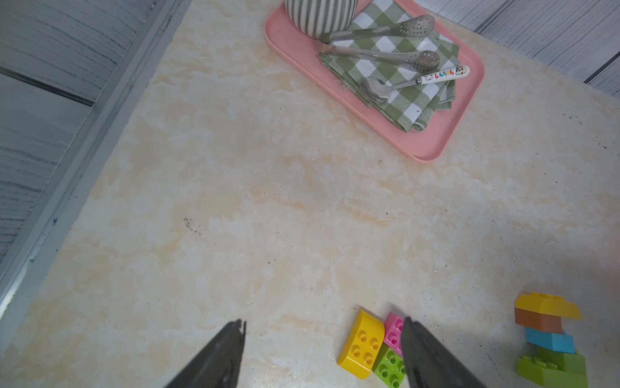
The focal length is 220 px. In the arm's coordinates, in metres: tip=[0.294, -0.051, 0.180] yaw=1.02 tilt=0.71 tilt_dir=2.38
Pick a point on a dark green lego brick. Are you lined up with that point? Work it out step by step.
Dark green lego brick: at (388, 368)
Going straight down, the gripper lands at: (292, 283)
Gap right in the picture ≈ 0.107 m
Gap up in the picture ≈ -0.084 m
Picture right, in the arm's axes = (cos(yaw), sin(yaw)) = (cos(1.02), sin(1.02)) = (0.523, 0.852)
Picture up, in the arm's axes = (-sin(yaw), cos(yaw)) = (-0.852, 0.523)
Move = gap right * picture right + gap up * picture up = 0.107 * (0.523, 0.852) + (-0.084) * (-0.852, 0.523) = (0.128, 0.047) m
Target = tip + move = (0.294, -0.051) + (0.128, 0.047) = (0.422, -0.004) m
Distance to move = sqrt(0.128^2 + 0.047^2) = 0.136 m
Lined up (within 0.02 m)? 0.136 >= 0.02, so no
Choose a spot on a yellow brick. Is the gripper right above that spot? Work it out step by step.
Yellow brick: at (358, 356)
Going straight down, the gripper lands at: (292, 283)
Gap right in the picture ≈ 0.073 m
Gap up in the picture ≈ -0.071 m
Picture right, in the arm's axes = (cos(yaw), sin(yaw)) = (cos(1.02), sin(1.02)) = (0.523, 0.852)
Picture up, in the arm's axes = (-sin(yaw), cos(yaw)) = (-0.852, 0.523)
Move = gap right * picture right + gap up * picture up = 0.073 * (0.523, 0.852) + (-0.071) * (-0.852, 0.523) = (0.099, 0.025) m
Target = tip + move = (0.294, -0.051) + (0.099, 0.025) = (0.393, -0.026) m
Distance to move = sqrt(0.099^2 + 0.025^2) = 0.102 m
Lined up (within 0.02 m)? 0.102 >= 0.02, so no
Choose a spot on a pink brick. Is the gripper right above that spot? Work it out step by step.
Pink brick: at (392, 324)
Going straight down, the gripper lands at: (292, 283)
Gap right in the picture ≈ 0.118 m
Gap up in the picture ≈ -0.043 m
Picture right, in the arm's axes = (cos(yaw), sin(yaw)) = (cos(1.02), sin(1.02)) = (0.523, 0.852)
Picture up, in the arm's axes = (-sin(yaw), cos(yaw)) = (-0.852, 0.523)
Move = gap right * picture right + gap up * picture up = 0.118 * (0.523, 0.852) + (-0.043) * (-0.852, 0.523) = (0.098, 0.078) m
Target = tip + move = (0.294, -0.051) + (0.098, 0.078) = (0.392, 0.027) m
Distance to move = sqrt(0.098^2 + 0.078^2) = 0.125 m
Lined up (within 0.02 m)? 0.125 >= 0.02, so no
